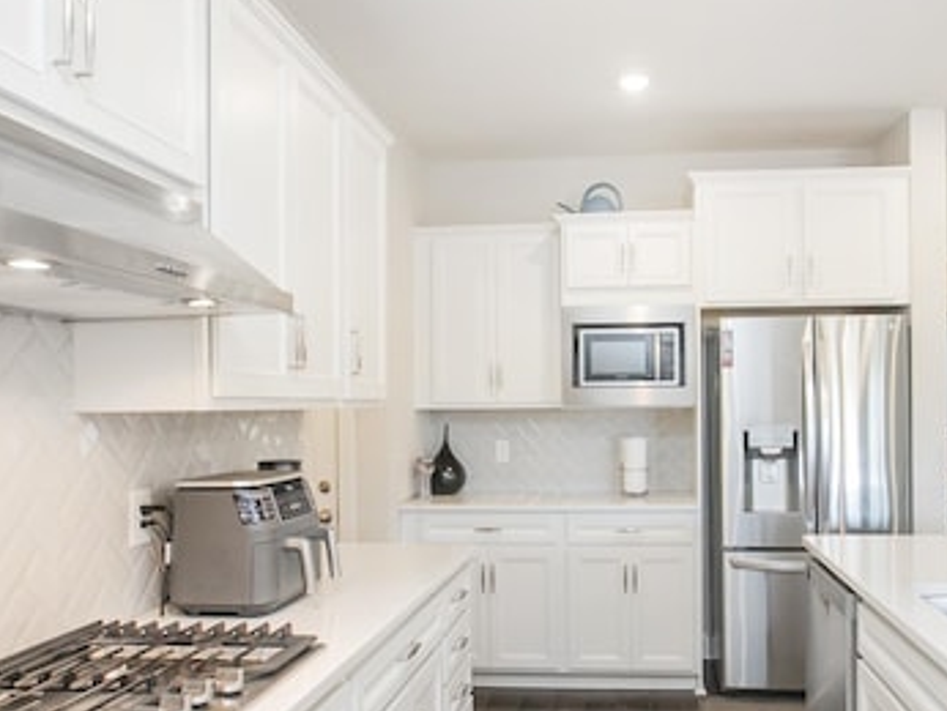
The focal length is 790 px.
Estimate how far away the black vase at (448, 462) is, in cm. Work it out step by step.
Endpoints: (448, 424), (448, 497)
Actual size ≈ 37.7 cm
Size in pixels = 497 - 424 = 73 px
Depth = focal length * actual size / size in pixels = 790 * 37.7 / 73 = 408.0 cm
